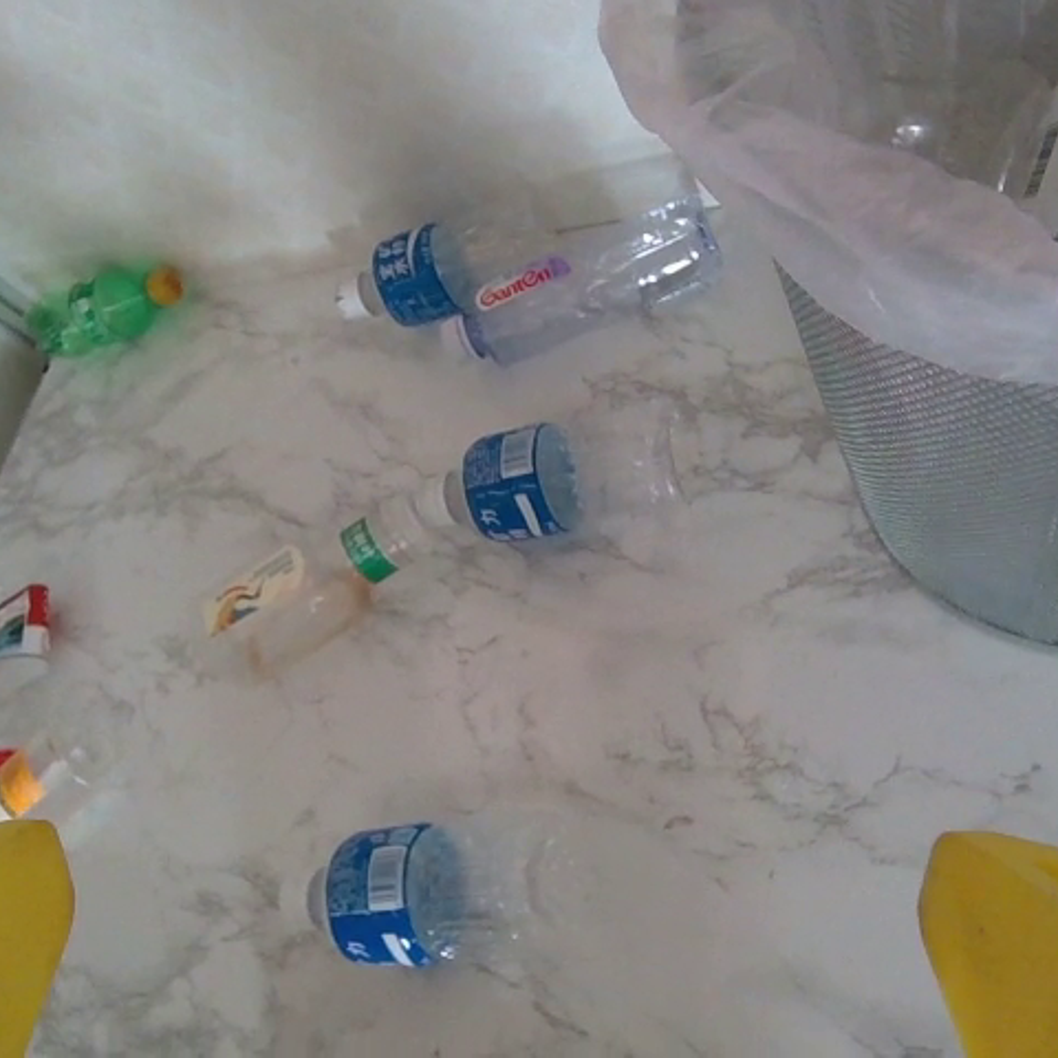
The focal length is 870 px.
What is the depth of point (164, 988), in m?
0.511
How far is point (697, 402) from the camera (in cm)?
51.6
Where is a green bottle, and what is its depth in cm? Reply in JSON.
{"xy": [106, 309], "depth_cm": 76.8}
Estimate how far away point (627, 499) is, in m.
0.508
